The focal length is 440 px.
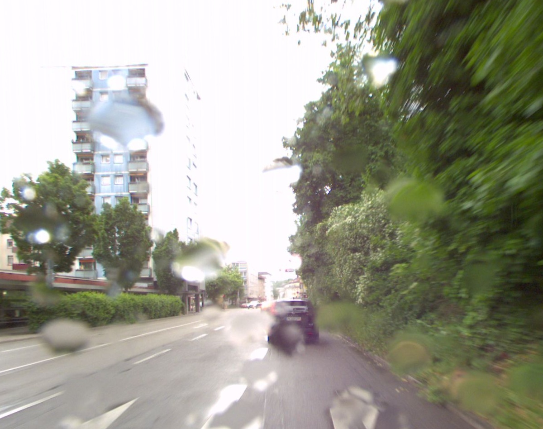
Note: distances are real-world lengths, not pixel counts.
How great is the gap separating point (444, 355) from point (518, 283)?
2259mm

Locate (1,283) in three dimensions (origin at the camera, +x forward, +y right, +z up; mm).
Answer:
(25389, -15213, -3970)

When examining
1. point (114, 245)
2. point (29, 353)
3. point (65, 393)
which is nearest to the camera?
point (65, 393)

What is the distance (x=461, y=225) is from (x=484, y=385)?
2093 millimetres

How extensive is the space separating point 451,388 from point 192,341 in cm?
1178

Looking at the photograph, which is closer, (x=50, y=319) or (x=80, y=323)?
(x=50, y=319)

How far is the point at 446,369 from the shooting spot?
6603mm

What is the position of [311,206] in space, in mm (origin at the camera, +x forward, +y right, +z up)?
(22252, 2072, 297)

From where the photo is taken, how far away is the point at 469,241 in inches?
222

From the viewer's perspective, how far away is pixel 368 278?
1381cm

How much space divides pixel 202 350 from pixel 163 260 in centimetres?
4009

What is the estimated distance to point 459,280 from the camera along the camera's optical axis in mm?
6488

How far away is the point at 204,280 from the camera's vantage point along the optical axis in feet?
222

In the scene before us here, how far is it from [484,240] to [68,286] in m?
32.1

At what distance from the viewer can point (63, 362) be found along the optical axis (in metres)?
11.1

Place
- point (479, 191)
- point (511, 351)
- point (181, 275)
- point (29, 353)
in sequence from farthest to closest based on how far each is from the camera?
point (181, 275) > point (29, 353) > point (511, 351) > point (479, 191)

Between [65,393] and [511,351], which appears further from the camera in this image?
[65,393]

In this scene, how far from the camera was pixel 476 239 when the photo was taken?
221 inches

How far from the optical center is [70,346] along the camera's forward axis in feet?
50.4

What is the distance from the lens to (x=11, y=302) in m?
28.9

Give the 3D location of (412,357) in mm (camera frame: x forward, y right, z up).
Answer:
(8498, 2903, -2881)

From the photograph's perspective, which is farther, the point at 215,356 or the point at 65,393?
the point at 215,356

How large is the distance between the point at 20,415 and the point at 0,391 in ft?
7.18
